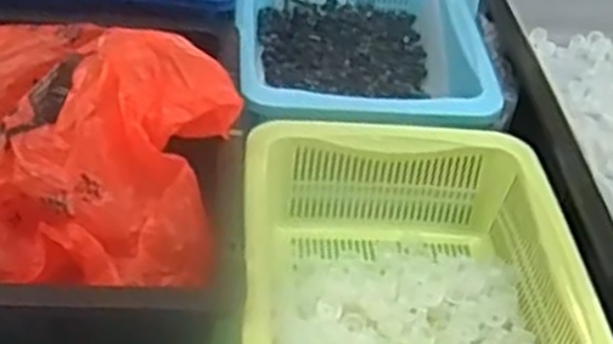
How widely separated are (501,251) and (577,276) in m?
0.12

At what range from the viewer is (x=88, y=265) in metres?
0.53

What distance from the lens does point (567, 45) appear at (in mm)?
926

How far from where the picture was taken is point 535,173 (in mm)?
623

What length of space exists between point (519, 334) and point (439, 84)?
307mm

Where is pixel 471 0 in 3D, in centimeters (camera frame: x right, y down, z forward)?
(15.2, -15.8, 83.6)

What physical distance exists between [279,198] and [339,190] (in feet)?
0.17

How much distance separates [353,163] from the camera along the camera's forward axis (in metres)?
0.66

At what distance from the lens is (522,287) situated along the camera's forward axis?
60.9cm

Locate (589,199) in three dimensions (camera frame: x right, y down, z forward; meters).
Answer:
(0.186, 0.018, 0.595)

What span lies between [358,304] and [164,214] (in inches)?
5.49

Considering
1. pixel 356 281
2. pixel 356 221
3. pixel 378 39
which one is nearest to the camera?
pixel 356 281

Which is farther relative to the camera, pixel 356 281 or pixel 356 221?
pixel 356 221

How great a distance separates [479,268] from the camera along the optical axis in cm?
62.5

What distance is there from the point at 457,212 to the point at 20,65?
0.34m

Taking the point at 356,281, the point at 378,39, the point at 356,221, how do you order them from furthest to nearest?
the point at 378,39, the point at 356,221, the point at 356,281

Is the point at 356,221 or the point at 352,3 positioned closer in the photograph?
the point at 356,221

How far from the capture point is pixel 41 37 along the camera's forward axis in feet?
2.18

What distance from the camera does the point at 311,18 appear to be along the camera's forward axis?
2.918 feet

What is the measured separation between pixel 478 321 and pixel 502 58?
0.891 ft

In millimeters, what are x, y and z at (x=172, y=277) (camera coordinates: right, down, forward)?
(-80, 63, 536)

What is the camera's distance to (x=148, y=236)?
0.54m
